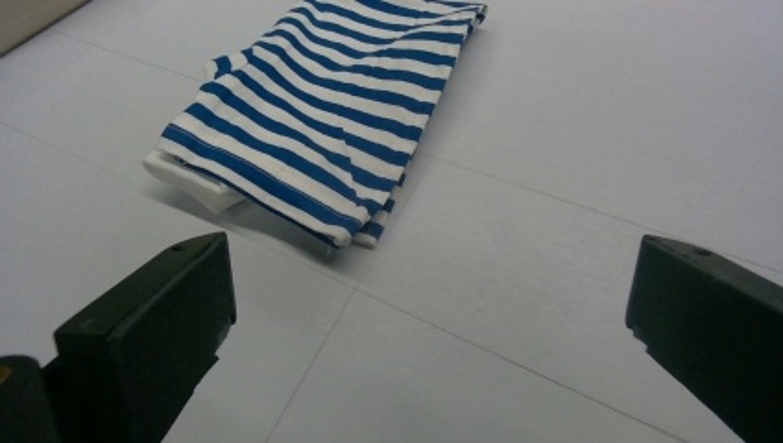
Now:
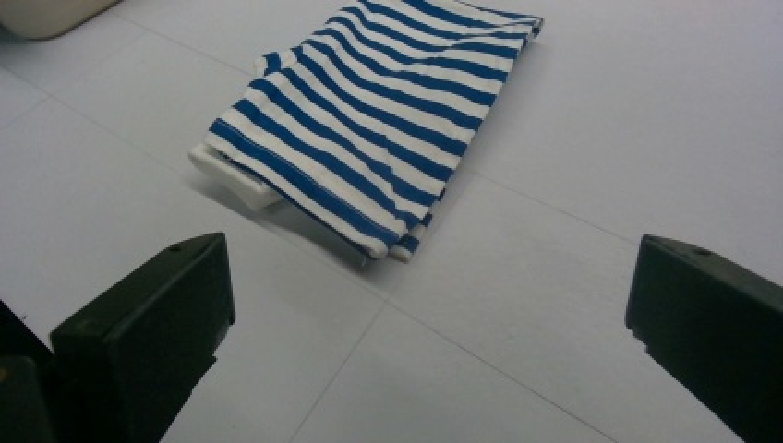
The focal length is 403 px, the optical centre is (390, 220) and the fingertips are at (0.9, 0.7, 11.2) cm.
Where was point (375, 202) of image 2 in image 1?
[336, 192]
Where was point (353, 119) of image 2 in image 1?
[308, 114]
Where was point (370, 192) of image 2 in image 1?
[330, 183]
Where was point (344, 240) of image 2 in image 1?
[307, 232]
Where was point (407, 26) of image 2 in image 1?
[355, 22]
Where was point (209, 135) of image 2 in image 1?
[162, 141]
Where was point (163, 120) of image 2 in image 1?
[115, 133]
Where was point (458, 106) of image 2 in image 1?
[411, 93]
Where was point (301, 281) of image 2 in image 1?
[269, 277]
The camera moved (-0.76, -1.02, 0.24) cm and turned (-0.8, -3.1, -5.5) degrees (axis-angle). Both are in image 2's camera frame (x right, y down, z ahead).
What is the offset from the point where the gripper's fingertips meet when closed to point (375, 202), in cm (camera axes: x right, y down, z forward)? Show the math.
Same point in image 1: (336, 192)
Lens distortion: small
With the camera's turn undone = (336, 192) rotated by (0.8, 3.1, 5.5) degrees = (361, 183)
Parallax in y = 183 − 202 = -19 px
Pixels from centre = 183 − 220 = -37 px
Depth = (focal length × move down − pixels from centre × move ahead) / parallax = (403 × (-1.02) − (-37) × 0.24) / (-19) = (-411.06 − (-8.88)) / (-19) = -402.18 / (-19) = 21.2 cm
Right of the camera = (x − centre x) × depth / focal length = (375 − 390) × 21.2 / 403 = -0.8 cm
Down from the camera = (y − centre y) × depth / focal length = (202 − 220) × 21.2 / 403 = -0.9 cm
Offset = (right, down, depth) − fingertips = (-0.8, -0.9, 21.2) − (0.9, 0.7, 11.2) = (-1.7, -1.6, 10.0) cm
Between the fingers? no
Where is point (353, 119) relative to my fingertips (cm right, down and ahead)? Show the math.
Same point in image 1: (308, 114)
Lens distortion: small
With the camera's turn undone = (308, 114) rotated by (0.8, 3.1, 5.5) degrees = (341, 103)
Parallax in y = 103 − 119 = -16 px
Pixels from centre = 103 − 220 = -117 px
Depth = (focal length × move down − pixels from centre × move ahead) / parallax = (403 × (-1.02) − (-117) × 0.24) / (-16) = (-411.06 − (-28.08)) / (-16) = -382.98 / (-16) = 23.9 cm
Right of the camera = (x − centre x) × depth / focal length = (353 − 390) × 23.9 / 403 = -2.2 cm
Down from the camera = (y − centre y) × depth / focal length = (119 − 220) × 23.9 / 403 = -6.0 cm
Offset = (right, down, depth) − fingertips = (-2.2, -6.0, 23.9) − (0.9, 0.7, 11.2) = (-3.1, -6.7, 12.7) cm
Between the fingers? no
